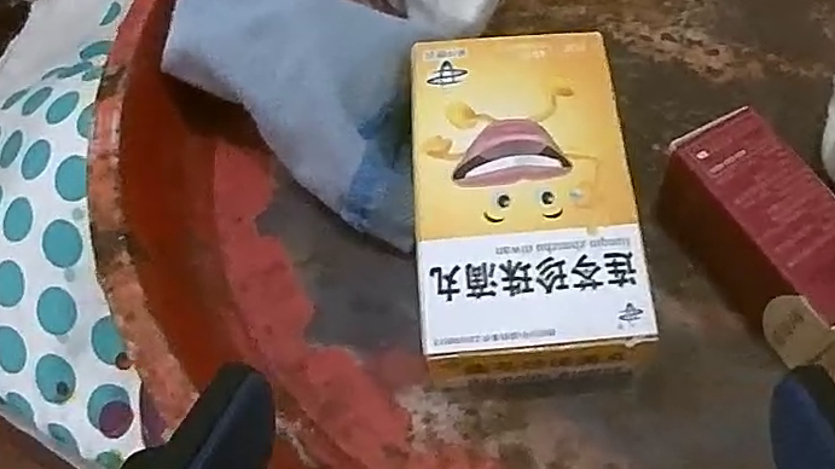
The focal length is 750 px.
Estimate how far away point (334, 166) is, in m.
0.186
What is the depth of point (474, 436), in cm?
17.2
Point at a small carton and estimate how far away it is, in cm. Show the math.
Pixel: (534, 273)
Edges: (415, 211), (633, 194)
Size in pixels = √((633 - 415)² + (211 - 194)²) = 219 px
Real size ≈ 5.1 cm
Depth = focal length × real size / size in pixels = 750 × 5.1 / 219 = 17.5 cm
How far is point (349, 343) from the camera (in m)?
0.185
